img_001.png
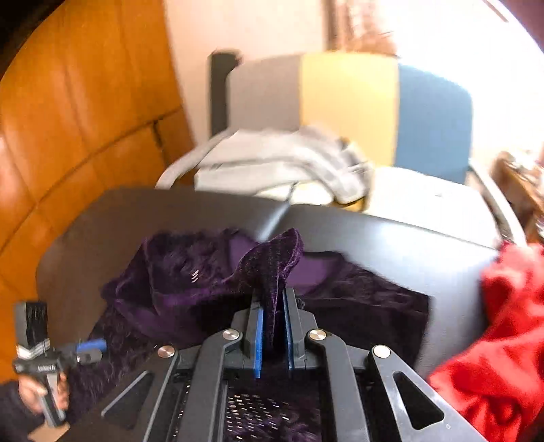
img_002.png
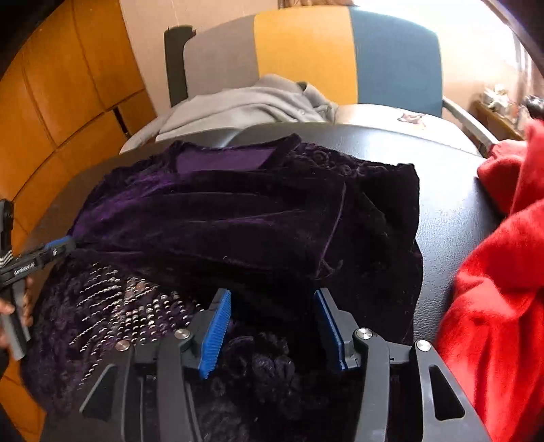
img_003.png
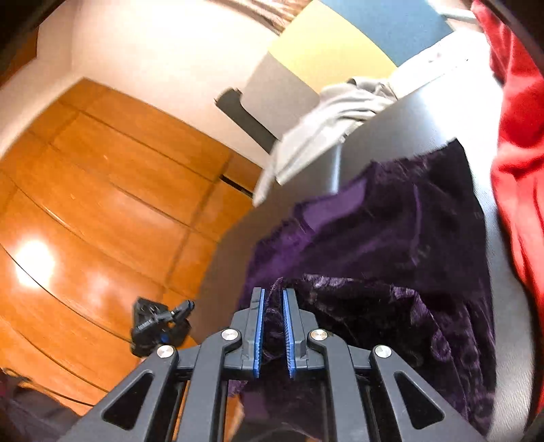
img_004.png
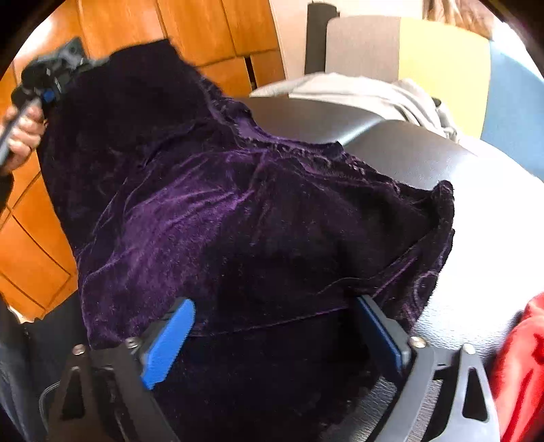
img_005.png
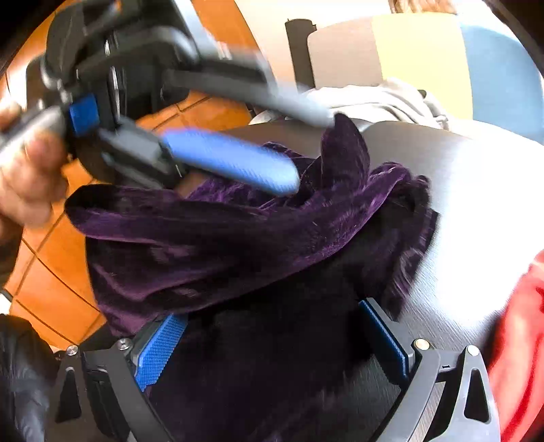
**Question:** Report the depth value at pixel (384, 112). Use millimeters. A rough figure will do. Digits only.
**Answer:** 493

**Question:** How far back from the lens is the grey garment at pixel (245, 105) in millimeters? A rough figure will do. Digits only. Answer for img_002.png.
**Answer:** 546

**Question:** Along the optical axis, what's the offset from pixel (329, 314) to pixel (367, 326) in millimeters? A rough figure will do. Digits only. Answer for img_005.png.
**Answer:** -24

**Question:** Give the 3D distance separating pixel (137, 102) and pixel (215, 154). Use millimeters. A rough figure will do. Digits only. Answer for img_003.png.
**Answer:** 837

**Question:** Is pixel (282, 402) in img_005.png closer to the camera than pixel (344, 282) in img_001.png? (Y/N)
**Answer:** Y

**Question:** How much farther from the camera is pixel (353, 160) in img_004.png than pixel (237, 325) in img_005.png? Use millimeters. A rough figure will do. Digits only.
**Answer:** 60

